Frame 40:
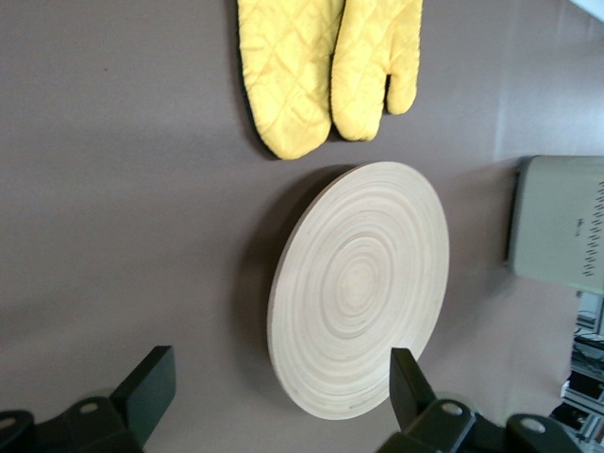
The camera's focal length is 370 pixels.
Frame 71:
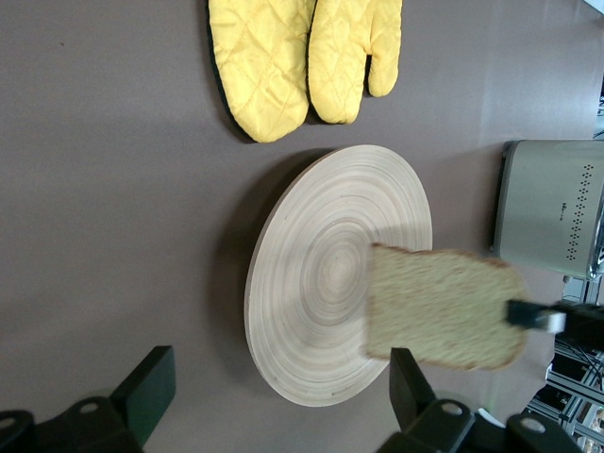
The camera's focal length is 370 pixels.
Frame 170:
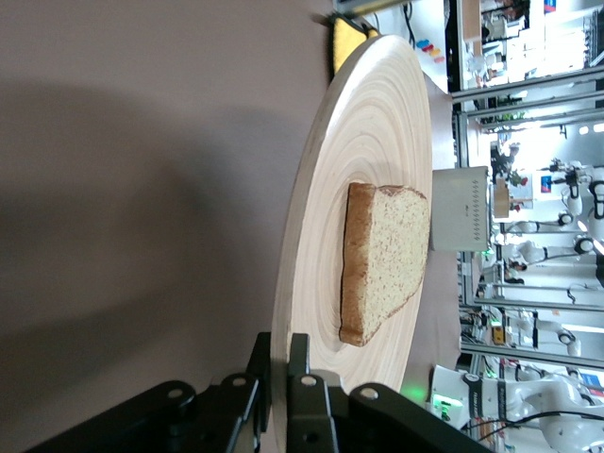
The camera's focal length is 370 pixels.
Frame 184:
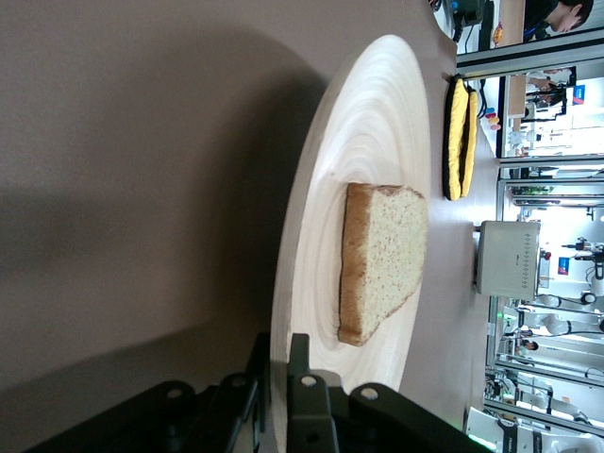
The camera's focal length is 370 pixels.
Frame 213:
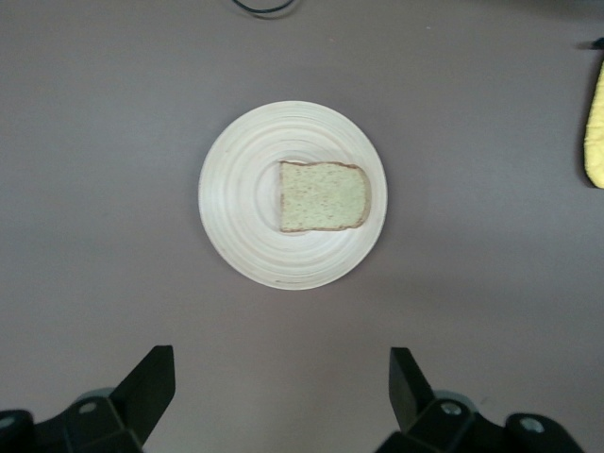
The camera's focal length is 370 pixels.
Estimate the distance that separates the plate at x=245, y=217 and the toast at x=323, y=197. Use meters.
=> 0.132 metres
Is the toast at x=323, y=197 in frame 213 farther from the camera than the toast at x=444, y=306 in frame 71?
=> Yes
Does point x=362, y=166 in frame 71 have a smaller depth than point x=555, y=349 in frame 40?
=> Yes
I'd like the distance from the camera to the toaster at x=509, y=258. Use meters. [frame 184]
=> 1.135 metres
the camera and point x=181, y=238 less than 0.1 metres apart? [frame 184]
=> No
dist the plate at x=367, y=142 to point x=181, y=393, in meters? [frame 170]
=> 0.207 metres
